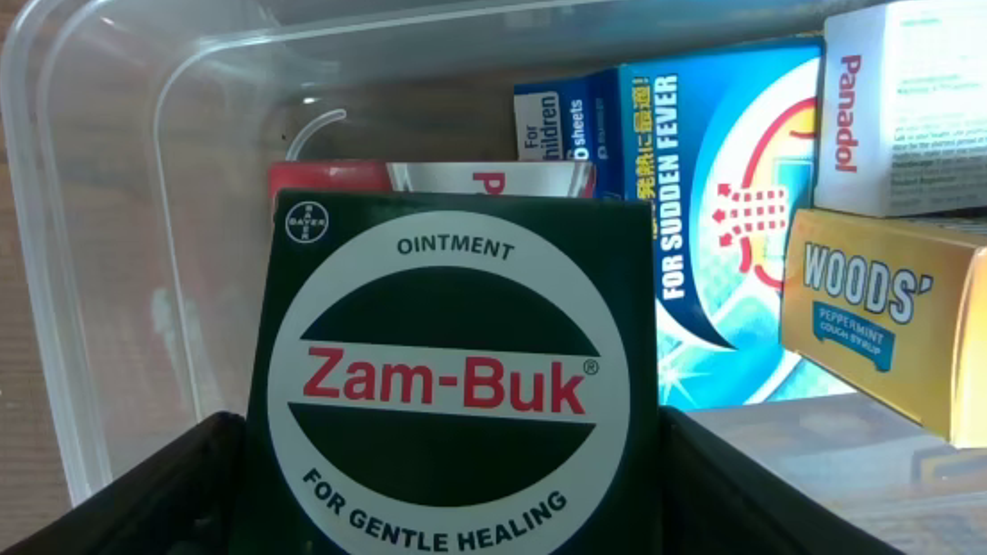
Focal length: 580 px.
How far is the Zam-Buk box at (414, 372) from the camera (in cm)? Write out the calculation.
Real size ≈ 5.9 cm
Opposite edges: (256, 372), (654, 372)
Apparent size = 654 − 256 = 398 px
Distance from the camera = focal length × real size ÷ apparent size = 580 × 5.9 ÷ 398 = 8.6 cm
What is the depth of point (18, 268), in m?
0.191
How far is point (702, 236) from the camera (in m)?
0.165
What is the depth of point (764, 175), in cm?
16.3
